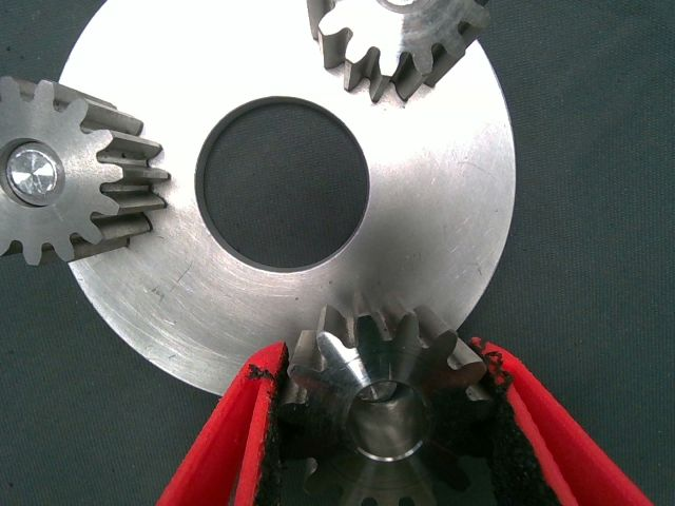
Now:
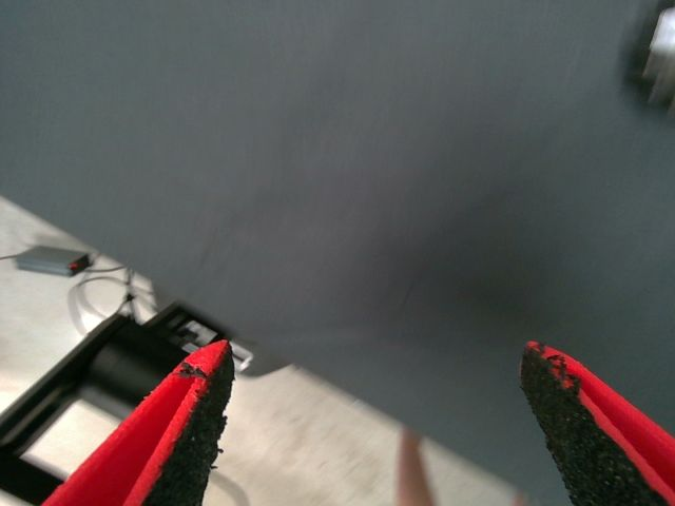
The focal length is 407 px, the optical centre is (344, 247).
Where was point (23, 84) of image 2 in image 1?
out of view
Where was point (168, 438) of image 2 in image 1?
on the gripper
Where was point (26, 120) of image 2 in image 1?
out of view
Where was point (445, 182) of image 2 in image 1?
out of view
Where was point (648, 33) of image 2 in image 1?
out of view
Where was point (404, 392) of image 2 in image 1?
out of view
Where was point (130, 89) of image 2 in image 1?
out of view
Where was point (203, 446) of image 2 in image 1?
on the gripper
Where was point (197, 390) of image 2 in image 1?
on the gripper
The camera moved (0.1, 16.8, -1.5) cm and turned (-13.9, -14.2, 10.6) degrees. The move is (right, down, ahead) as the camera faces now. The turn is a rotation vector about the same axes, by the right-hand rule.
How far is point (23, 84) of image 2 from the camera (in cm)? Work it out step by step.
Match in image 1: out of view, so can't triangulate
Depth: about 22.2 cm
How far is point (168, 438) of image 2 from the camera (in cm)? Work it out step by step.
Match in image 1: it moves with the camera, so can't triangulate
Depth: about 6.7 cm
